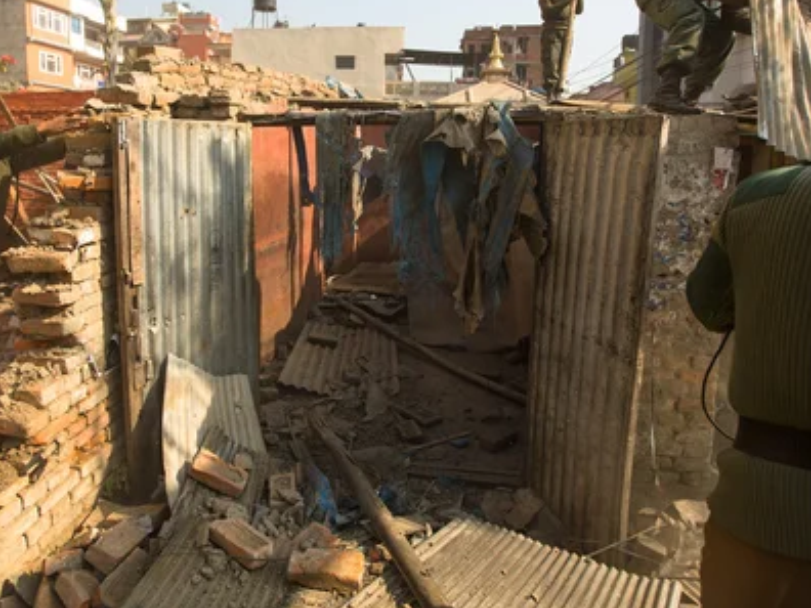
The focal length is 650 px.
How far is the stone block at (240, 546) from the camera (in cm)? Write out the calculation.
Endpoints: (211, 521), (268, 561)
True size ~ 38.7 cm
Size in pixels = sqrt((268 - 211)**2 + (561 - 521)**2) = 70 px
Distance = focal length * true size / size in pixels = 650 * 38.7 / 70 = 359.4 cm
